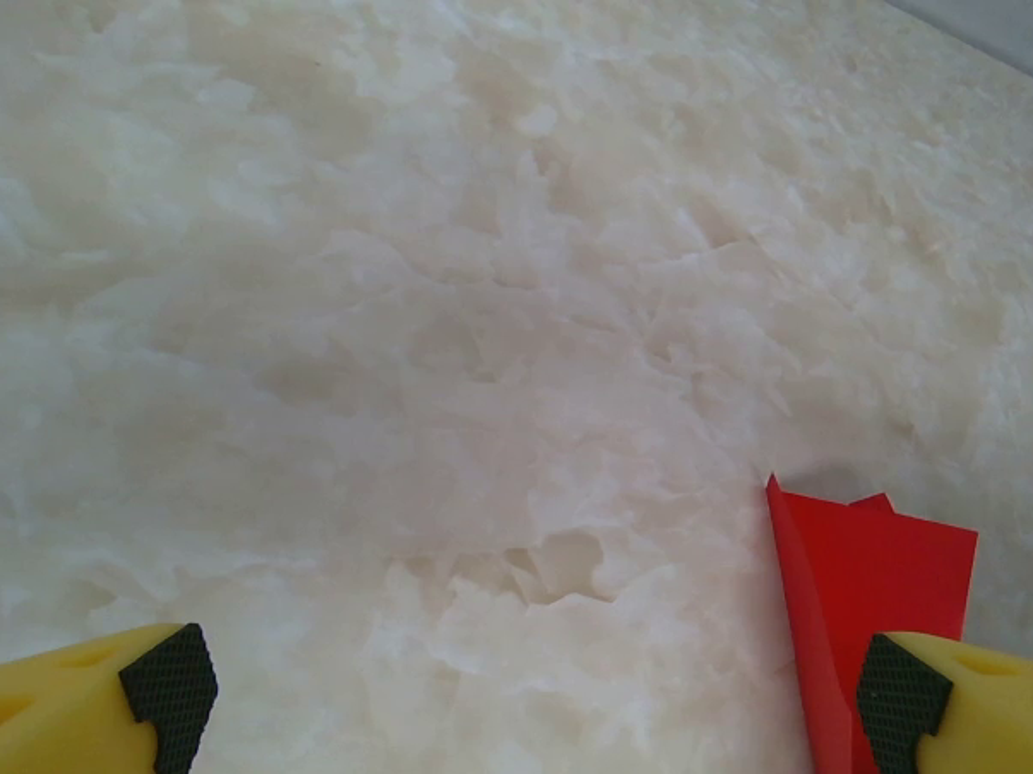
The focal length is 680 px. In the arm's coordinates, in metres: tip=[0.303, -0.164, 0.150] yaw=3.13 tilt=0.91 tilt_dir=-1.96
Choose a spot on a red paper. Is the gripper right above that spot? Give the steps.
Red paper: at (867, 584)
Going straight down, the gripper lands at: (344, 669)
Offset right in the picture ≈ 0.198 m
Offset up in the picture ≈ 0.034 m
Picture right, in the arm's axes = (cos(yaw), sin(yaw)) = (cos(3.13), sin(3.13)) = (-1.000, 0.012)
Picture up, in the arm's axes = (-sin(yaw), cos(yaw)) = (-0.012, -1.000)
Move = offset right × picture right + offset up × picture up = 0.198 × (-1.000, 0.012) + 0.034 × (-0.012, -1.000) = (-0.198, -0.032) m
Goal = tip + move = (0.303, -0.164) + (-0.198, -0.032) = (0.105, -0.196) m
Distance to move = √((-0.198)² + (-0.032)²) = 0.201 m
Lined up (within 0.02 m)? 0.201 ≥ 0.02, so no
